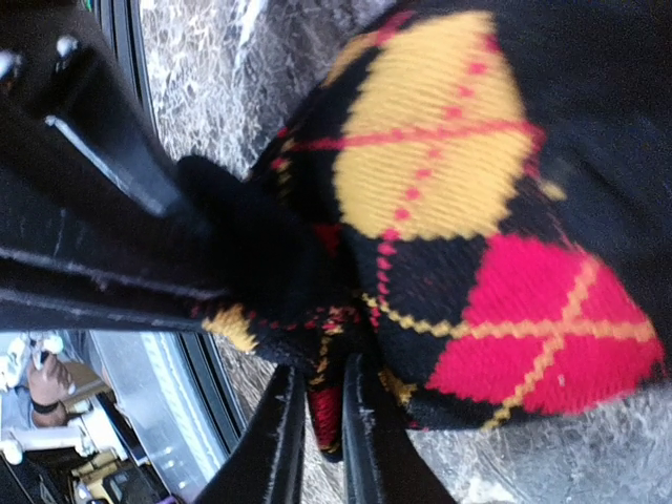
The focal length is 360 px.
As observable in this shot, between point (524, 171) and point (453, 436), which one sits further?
point (453, 436)

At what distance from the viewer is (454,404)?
0.068 metres

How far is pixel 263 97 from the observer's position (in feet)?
0.320

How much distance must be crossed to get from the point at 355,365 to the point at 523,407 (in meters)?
0.036

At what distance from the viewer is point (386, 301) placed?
70 millimetres

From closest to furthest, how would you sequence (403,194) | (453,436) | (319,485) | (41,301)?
1. (41,301)
2. (403,194)
3. (453,436)
4. (319,485)

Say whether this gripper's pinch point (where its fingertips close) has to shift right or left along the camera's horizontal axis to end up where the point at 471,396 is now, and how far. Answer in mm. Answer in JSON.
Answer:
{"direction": "right", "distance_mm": 28}

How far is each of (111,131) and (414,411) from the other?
0.087 m

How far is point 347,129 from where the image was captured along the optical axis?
0.065 metres

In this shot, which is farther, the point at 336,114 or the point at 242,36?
the point at 242,36

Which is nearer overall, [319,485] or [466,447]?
[466,447]

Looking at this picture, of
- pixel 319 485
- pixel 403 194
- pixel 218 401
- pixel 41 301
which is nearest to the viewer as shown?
pixel 41 301

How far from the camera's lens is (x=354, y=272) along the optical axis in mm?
75

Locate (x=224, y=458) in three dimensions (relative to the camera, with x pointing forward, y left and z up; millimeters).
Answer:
(214, 70, -141)

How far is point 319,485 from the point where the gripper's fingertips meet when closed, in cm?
9.4

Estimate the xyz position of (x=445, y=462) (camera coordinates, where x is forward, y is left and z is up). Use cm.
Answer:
(8.7, -3.4, -6.0)

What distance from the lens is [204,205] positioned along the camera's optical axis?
0.073 metres

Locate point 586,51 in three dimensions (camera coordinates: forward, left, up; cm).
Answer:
(4.1, -4.1, 3.2)

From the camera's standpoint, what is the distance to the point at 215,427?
8.08 inches

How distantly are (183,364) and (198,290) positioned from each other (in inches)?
6.64

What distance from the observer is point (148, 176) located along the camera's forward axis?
0.202 feet

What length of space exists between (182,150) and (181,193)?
84 mm

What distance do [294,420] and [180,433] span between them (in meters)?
0.263

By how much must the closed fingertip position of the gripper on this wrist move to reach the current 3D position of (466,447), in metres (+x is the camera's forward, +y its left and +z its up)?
(0.000, -0.036, -0.022)

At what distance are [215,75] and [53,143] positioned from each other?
0.281ft

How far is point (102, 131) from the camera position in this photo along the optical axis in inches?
2.26

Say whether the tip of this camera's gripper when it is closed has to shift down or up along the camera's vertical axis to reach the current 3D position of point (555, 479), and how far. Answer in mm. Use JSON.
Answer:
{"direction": "down", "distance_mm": 26}
